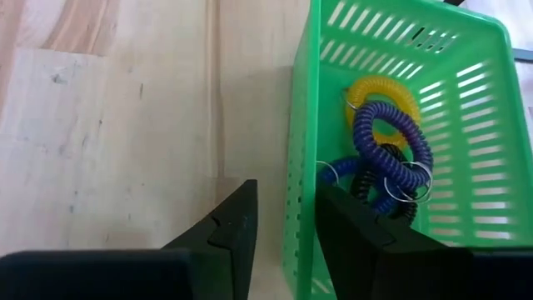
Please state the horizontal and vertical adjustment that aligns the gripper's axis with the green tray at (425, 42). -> 3.2 in to the right, 2.3 in up
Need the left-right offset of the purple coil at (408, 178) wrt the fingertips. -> 2.5 in to the right
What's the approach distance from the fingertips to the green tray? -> 2.9 in
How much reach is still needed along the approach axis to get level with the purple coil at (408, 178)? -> 1.2 in
